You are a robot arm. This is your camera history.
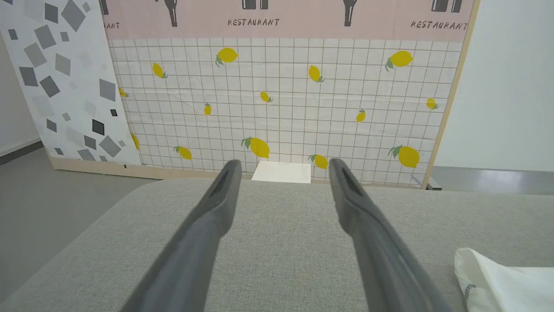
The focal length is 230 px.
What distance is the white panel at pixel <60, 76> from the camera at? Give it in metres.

It's about 0.924 meters away.

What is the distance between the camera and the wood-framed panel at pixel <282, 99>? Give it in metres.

Close to 0.860 meters.

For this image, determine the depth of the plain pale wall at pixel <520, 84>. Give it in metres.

I'd estimate 0.886 meters.

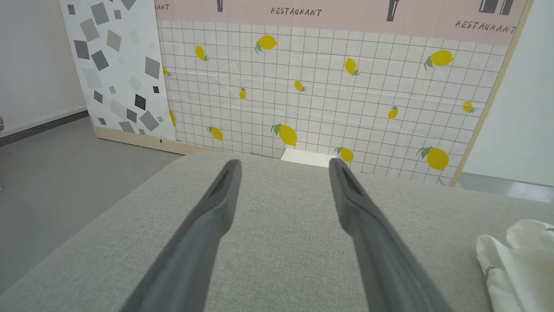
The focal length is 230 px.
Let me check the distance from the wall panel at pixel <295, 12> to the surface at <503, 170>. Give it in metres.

Just about 1.151 meters.

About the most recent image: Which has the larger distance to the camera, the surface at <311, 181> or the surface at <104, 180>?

I'd go with the surface at <104, 180>.

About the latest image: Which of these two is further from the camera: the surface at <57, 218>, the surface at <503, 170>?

It would be the surface at <503, 170>.

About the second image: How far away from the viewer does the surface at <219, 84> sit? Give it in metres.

Somewhere near 0.963 meters.

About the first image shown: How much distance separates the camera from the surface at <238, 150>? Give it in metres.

The depth is 0.981 meters.

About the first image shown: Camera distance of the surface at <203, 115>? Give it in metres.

0.930 meters or so.

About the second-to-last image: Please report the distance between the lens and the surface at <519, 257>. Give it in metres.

0.260 meters from the camera.

